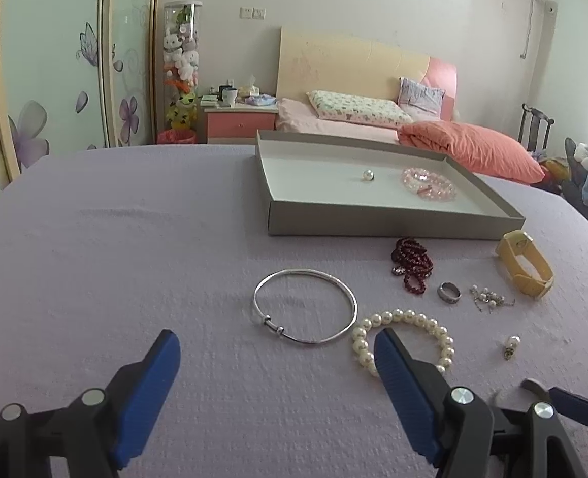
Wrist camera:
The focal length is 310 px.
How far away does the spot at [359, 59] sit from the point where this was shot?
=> Maybe 200.5 centimetres.
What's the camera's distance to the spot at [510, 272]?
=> Approximately 27.2 centimetres.
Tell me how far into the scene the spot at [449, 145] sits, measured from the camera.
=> 121.5 centimetres.
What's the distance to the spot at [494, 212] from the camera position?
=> I'd estimate 37.7 centimetres.
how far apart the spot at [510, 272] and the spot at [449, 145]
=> About 114.1 centimetres apart.
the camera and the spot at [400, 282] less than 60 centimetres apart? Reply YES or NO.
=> YES.
